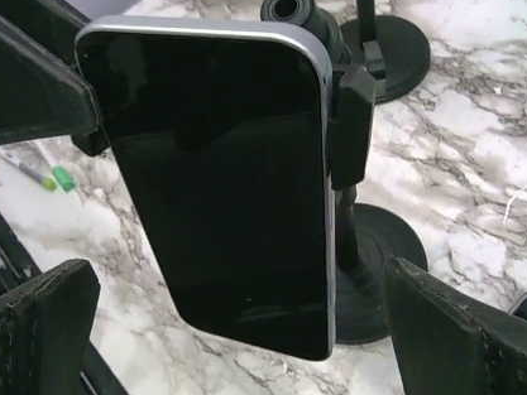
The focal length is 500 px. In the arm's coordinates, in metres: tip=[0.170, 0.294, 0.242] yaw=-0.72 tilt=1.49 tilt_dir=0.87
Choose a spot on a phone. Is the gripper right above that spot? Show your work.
Phone: pixel (214, 106)
Spot straight below the gripper: (281, 343)
Offset right in the image ≈ 0.007 m, after correcting for the viewing angle (in raw pixels, the point is left of the landing spot)
Offset up in the image ≈ 0.026 m
Image right, in the arm's axes = (cos(yaw), sin(yaw)) = (cos(-0.72), sin(-0.72)) = (0.752, -0.659)
Image up, in the arm's axes = (-sin(yaw), cos(yaw)) = (0.659, 0.752)
Move = offset right × image right + offset up × image up = 0.007 × (0.752, -0.659) + 0.026 × (0.659, 0.752) = (0.022, 0.015) m
Target = tip + move = (0.170, 0.294) + (0.022, 0.015) = (0.192, 0.309) m
Length of the move = √(0.022² + 0.015²) = 0.027 m
Lined up (within 0.02 m)? 0.027 ≥ 0.02, so no
